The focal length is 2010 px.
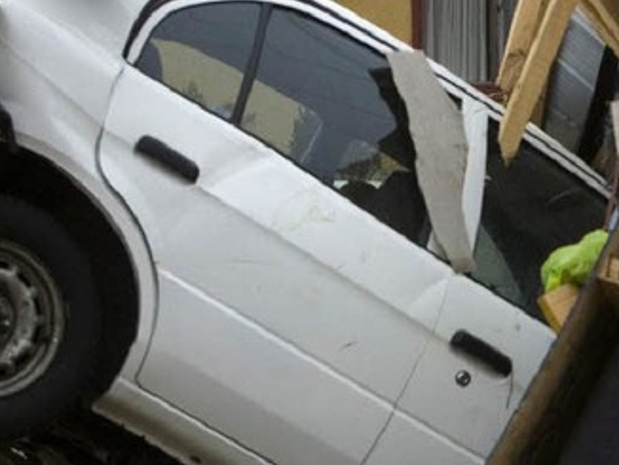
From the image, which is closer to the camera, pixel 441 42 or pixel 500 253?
pixel 500 253

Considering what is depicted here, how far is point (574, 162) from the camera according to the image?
21.2 ft

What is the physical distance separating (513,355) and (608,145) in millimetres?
1274

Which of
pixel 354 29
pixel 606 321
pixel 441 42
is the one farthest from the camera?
pixel 441 42

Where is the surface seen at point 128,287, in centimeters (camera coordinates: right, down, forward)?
(-52, 16, 582)

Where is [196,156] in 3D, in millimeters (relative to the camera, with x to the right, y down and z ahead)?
(-325, -219, 5828)

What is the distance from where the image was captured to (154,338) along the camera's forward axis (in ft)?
19.1

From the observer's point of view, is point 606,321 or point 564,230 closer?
point 606,321

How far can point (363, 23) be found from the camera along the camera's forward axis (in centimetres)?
621

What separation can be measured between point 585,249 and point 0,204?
166cm

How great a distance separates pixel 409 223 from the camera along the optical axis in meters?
6.01

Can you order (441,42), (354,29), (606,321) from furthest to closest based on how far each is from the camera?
(441,42) → (354,29) → (606,321)

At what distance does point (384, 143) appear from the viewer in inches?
239

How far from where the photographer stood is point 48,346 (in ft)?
18.8

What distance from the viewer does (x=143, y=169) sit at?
5.80 m

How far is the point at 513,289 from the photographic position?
611cm

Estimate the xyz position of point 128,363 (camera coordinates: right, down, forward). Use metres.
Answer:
(-0.52, 0.38, 5.81)

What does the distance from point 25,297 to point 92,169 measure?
0.41 metres

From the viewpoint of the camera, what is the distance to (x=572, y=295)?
5.46 metres

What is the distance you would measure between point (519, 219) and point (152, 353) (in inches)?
48.6

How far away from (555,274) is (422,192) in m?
0.55

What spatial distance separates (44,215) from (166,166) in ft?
1.23
